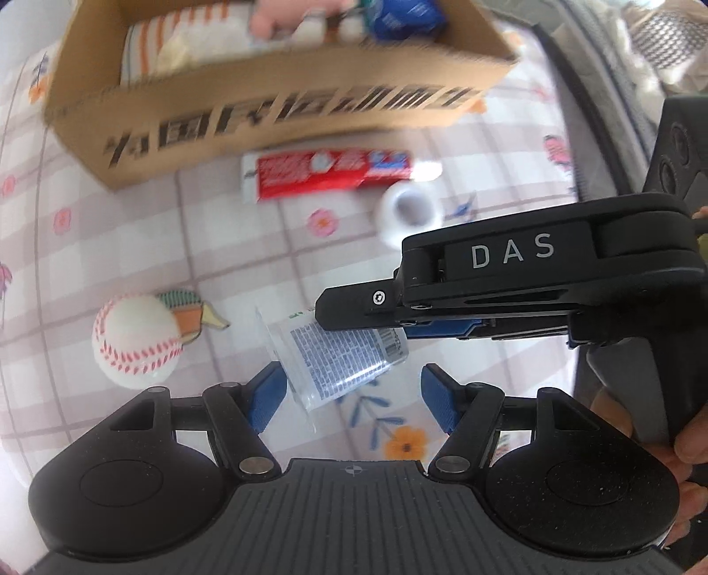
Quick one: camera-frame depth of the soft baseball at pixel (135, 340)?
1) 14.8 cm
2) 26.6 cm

1) 14.8 cm

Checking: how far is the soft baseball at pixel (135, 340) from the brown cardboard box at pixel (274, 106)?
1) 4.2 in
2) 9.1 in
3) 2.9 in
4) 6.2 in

4) 6.2 in

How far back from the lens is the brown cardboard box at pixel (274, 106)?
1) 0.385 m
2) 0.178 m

2) 0.178 m

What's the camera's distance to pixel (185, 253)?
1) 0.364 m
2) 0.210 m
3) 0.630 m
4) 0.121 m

2) 0.210 m

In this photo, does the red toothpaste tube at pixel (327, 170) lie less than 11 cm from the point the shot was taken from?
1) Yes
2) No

2) No

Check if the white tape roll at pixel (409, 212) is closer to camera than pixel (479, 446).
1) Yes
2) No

2) No

